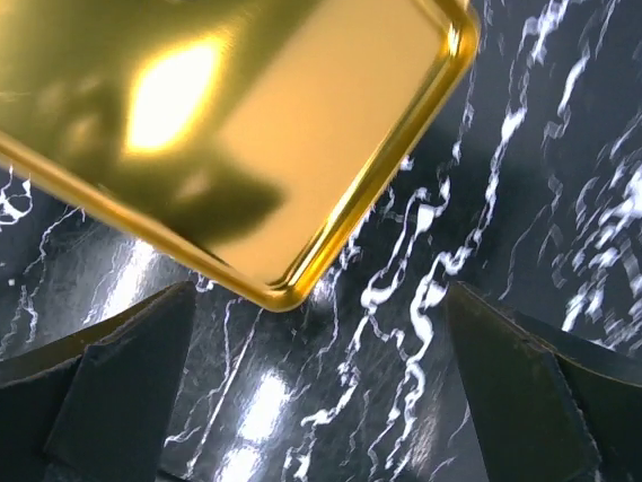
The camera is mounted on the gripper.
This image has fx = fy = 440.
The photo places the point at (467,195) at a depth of 35.8 cm.
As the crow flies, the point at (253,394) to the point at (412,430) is 12.7 cm.
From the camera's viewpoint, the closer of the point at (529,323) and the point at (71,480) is the point at (71,480).
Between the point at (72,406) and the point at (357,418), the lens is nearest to the point at (72,406).
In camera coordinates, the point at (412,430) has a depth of 34.3 cm.
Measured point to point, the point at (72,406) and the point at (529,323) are 9.6 cm apart.
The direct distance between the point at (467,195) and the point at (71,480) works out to 33.4 cm.
